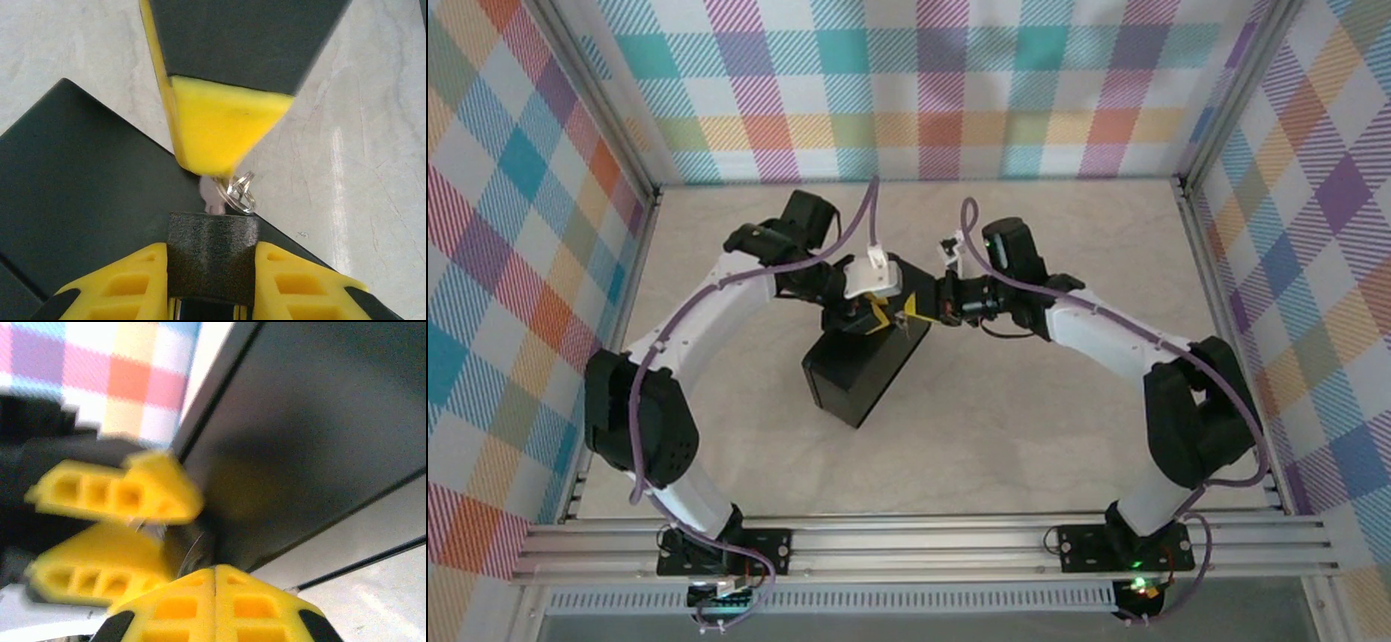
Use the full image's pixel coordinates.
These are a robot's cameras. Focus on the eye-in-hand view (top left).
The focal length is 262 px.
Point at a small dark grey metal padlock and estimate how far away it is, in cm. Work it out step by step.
Position in the image: (211, 240)
Opposite edges: (208, 298), (214, 215)
Apparent size = √((214 − 208)² + (298 − 215)²) = 83 px
Real size ≈ 2.6 cm
Depth = focal length × real size / apparent size = 262 × 2.6 / 83 = 8.2 cm
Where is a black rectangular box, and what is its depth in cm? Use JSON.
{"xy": [80, 200], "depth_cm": 10.3}
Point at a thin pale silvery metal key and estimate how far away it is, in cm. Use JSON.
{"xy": [211, 194], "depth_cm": 10.2}
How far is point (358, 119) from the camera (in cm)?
30.1
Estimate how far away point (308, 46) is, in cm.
6.6
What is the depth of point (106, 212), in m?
0.102
